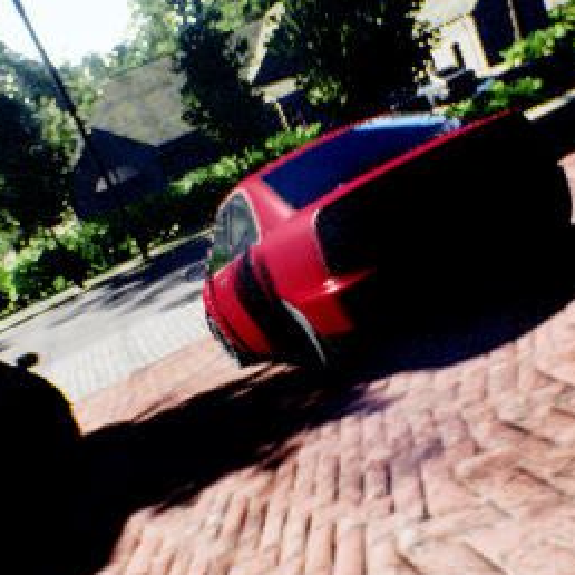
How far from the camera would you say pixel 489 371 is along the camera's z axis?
3594 millimetres

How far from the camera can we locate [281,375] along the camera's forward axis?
6.06 m

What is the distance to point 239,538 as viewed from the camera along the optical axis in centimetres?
333

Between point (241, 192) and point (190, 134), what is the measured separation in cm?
3331

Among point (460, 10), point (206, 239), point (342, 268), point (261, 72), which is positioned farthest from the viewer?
point (460, 10)

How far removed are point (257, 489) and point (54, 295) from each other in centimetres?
2406

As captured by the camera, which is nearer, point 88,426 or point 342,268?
point 342,268

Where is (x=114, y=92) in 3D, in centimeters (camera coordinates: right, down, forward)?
(-933, -1065, 4058)

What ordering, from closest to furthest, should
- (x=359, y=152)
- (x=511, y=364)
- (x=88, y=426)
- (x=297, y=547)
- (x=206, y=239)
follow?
1. (x=297, y=547)
2. (x=511, y=364)
3. (x=359, y=152)
4. (x=88, y=426)
5. (x=206, y=239)

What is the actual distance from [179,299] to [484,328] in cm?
1307

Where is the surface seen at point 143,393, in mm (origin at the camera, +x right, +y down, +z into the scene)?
(-1903, 1443, 9744)

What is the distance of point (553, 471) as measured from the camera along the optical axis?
98.7 inches

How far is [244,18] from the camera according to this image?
254ft

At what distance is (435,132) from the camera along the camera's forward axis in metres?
4.75

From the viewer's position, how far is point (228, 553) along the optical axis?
3.24 m

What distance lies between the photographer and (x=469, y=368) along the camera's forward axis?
12.4 ft

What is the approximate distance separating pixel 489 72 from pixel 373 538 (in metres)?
42.2

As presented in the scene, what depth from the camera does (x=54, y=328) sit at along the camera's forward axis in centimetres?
2036

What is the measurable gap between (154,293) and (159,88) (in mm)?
24271

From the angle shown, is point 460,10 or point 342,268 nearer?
point 342,268

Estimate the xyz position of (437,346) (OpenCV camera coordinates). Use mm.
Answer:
(975, 383, 4492)

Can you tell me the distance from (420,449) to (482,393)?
451mm

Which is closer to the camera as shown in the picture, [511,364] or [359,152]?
[511,364]
